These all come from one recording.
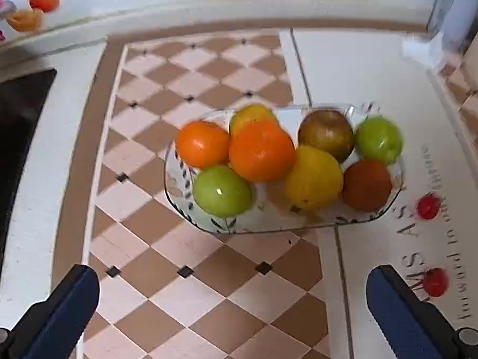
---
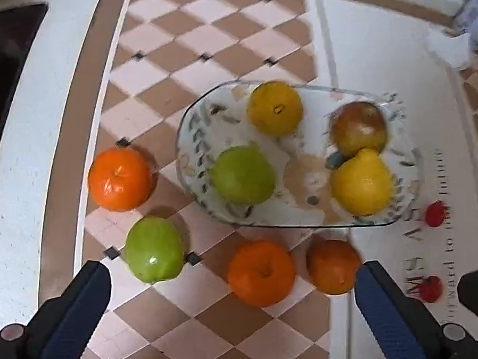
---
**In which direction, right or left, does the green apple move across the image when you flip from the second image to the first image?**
right

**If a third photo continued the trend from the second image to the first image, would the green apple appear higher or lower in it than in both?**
higher

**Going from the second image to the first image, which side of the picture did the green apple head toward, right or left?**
right

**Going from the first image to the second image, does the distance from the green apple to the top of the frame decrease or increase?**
increase

